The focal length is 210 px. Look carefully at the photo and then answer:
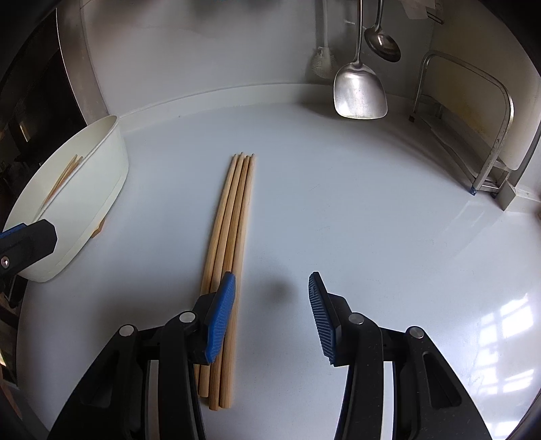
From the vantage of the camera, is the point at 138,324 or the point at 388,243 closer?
the point at 138,324

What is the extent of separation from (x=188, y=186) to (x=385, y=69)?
0.403 meters

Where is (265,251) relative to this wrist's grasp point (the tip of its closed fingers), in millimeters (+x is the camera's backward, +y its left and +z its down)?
(-30, 5, -20)

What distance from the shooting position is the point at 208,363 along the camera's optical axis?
0.066 meters

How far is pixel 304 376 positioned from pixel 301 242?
0.327ft

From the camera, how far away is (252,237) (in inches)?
6.60

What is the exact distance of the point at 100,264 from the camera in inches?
6.23

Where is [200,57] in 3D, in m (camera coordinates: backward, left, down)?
(-0.269, 0.131, -0.319)

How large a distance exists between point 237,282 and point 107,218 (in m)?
0.190

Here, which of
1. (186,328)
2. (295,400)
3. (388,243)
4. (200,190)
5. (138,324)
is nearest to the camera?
(186,328)

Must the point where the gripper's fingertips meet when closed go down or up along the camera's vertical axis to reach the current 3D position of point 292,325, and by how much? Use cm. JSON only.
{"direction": "down", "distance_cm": 2.5}

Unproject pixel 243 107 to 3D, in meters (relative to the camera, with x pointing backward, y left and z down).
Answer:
(-0.342, 0.053, -0.231)

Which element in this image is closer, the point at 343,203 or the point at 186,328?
the point at 186,328

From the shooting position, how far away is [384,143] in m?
0.250

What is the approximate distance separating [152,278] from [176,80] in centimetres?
37.8

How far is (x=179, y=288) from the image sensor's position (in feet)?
0.473

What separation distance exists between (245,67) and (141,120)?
0.255 m

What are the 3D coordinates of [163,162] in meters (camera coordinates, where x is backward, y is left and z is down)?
(-0.249, 0.149, -0.093)

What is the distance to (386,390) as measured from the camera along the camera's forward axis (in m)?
0.089

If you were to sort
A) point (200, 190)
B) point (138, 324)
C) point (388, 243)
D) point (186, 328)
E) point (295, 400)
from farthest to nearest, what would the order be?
point (200, 190) > point (388, 243) > point (138, 324) > point (295, 400) > point (186, 328)

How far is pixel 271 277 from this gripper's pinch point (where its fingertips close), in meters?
0.018

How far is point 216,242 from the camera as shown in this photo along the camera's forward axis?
16.1 centimetres

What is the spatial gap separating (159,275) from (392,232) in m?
0.201

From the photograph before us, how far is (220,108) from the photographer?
35.1cm

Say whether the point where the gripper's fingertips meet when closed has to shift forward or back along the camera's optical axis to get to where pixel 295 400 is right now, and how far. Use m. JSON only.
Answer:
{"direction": "back", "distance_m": 0.035}

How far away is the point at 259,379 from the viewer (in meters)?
0.104
